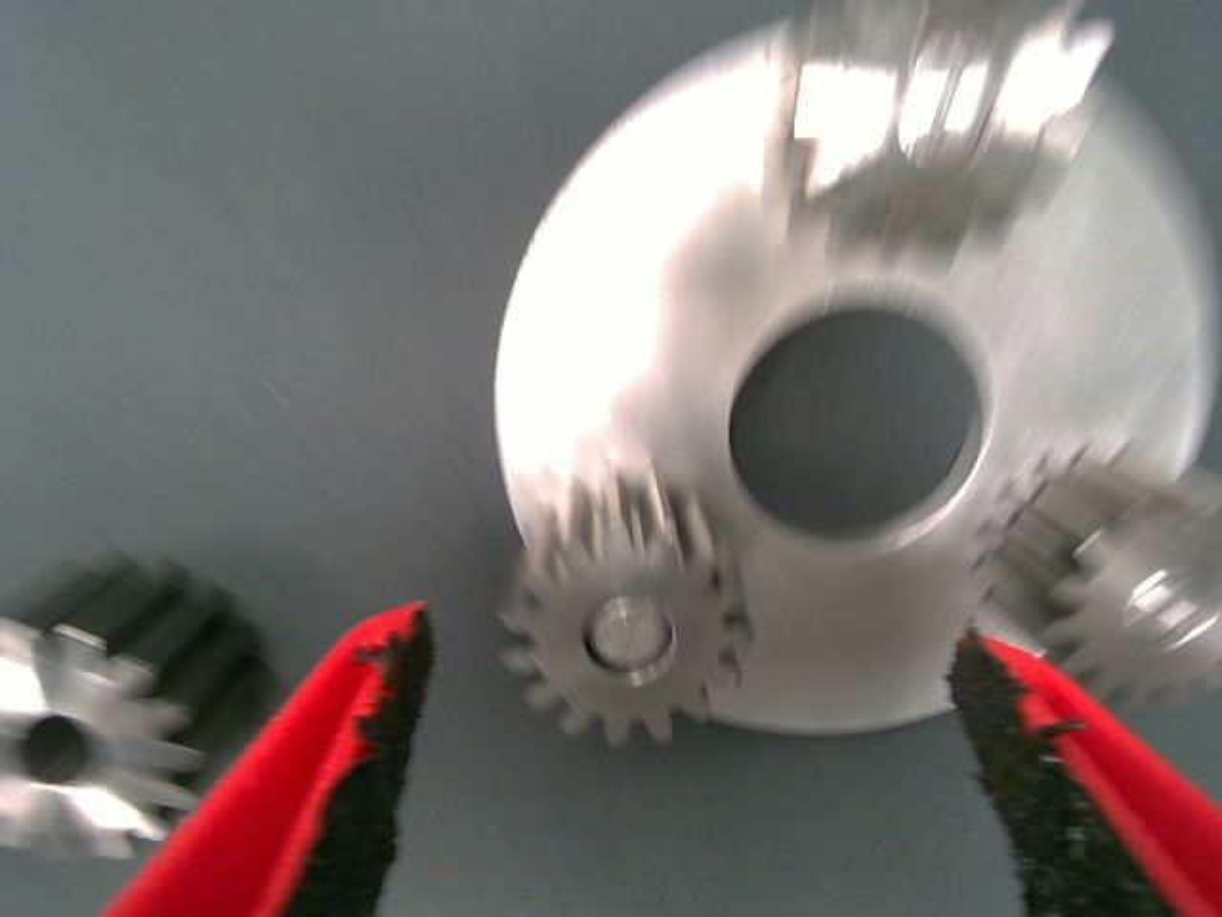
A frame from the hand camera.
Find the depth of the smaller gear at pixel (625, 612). 12.1 centimeters
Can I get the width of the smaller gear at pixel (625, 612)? 3.7 centimeters
